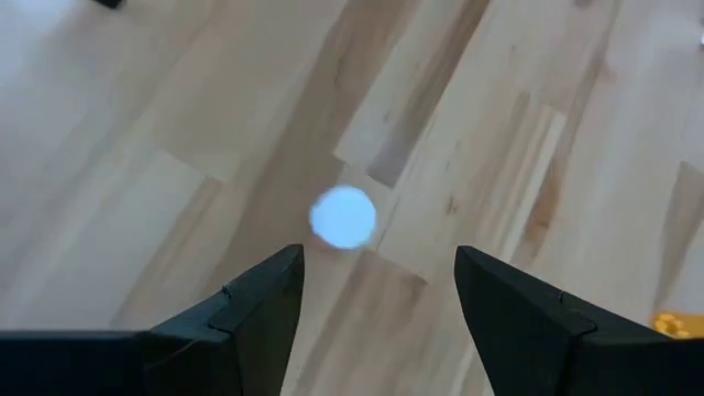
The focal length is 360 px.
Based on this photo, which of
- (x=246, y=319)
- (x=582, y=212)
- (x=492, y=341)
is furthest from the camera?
(x=582, y=212)

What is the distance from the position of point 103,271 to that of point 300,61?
0.542 ft

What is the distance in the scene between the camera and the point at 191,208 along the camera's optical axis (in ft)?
0.655

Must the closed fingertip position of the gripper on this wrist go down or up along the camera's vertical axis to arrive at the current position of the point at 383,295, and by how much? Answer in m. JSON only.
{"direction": "down", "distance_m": 0.036}

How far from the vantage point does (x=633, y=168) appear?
255mm

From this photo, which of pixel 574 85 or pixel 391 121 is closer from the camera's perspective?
pixel 391 121

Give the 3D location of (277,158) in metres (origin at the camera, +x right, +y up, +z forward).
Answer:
(-0.046, 0.025, 0.213)

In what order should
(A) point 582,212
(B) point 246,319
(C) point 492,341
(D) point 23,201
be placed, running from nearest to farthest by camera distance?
(B) point 246,319 < (C) point 492,341 < (D) point 23,201 < (A) point 582,212

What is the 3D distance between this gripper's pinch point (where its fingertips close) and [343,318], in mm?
106

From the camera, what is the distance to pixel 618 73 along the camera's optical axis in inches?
10.59

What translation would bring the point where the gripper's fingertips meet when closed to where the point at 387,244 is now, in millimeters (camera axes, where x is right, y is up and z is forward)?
(10, -7, 105)

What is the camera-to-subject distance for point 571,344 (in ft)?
0.196

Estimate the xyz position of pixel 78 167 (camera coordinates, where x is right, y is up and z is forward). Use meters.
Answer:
(-0.151, 0.018, 0.193)

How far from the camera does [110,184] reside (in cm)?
19.4

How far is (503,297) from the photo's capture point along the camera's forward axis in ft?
0.261

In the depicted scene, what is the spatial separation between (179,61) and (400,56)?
0.140 meters

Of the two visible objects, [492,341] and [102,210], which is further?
[102,210]

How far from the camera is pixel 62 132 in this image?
0.639 feet

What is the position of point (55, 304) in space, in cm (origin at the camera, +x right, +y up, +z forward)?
(-15.3, -5.3, 18.0)

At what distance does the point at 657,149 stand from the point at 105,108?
37.2 cm

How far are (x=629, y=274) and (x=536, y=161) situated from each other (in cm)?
9.9

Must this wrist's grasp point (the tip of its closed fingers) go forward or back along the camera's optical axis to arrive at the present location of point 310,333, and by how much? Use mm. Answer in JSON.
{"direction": "forward", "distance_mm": 89}

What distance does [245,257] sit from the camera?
200 mm

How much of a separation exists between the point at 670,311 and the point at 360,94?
0.255 m

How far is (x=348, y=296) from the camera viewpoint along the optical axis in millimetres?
206

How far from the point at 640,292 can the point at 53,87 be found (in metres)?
0.386
